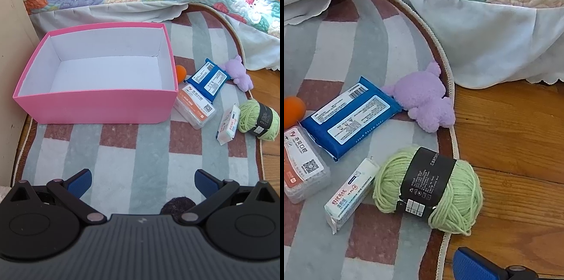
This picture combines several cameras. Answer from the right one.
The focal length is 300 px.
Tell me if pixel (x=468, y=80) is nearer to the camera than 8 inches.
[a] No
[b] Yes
[a]
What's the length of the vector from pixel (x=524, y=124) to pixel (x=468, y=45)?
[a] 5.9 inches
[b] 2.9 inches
[a]
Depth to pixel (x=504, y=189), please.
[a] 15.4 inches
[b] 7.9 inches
[a]
